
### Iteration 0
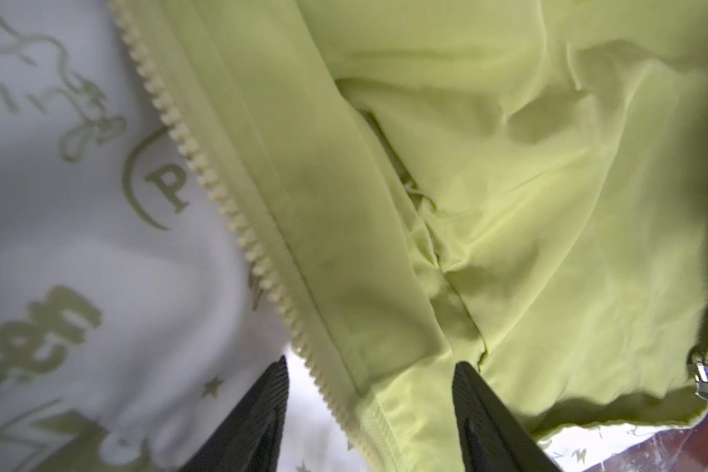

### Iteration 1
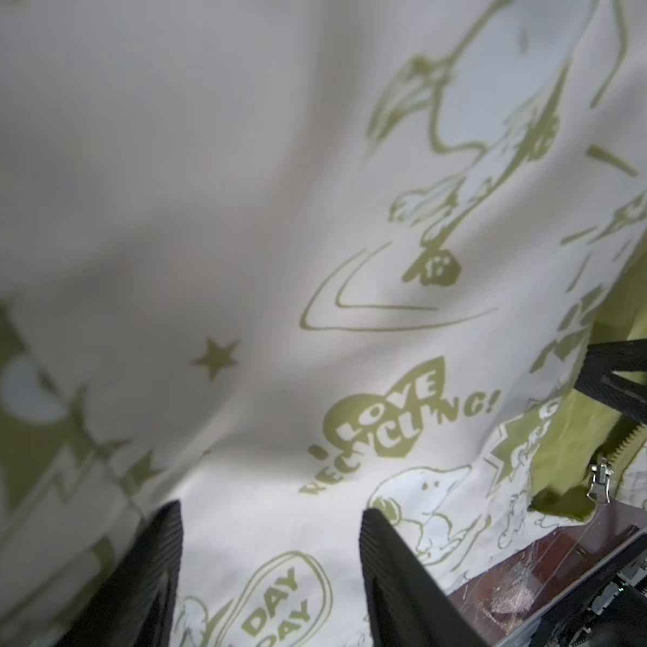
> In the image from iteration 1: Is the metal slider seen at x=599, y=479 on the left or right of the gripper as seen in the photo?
right

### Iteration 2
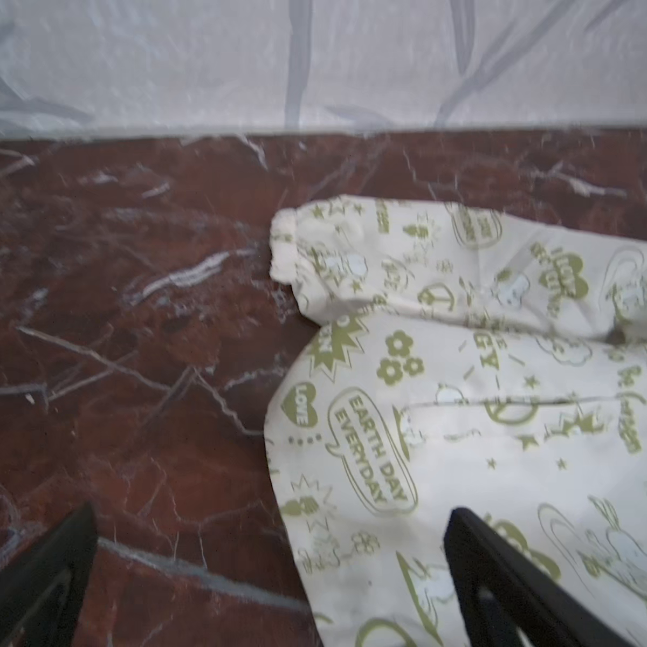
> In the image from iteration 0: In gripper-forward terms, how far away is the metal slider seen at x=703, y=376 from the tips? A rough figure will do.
roughly 0.07 meters
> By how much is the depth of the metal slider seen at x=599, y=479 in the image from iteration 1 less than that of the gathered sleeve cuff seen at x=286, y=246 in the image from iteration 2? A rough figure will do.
0.09 meters
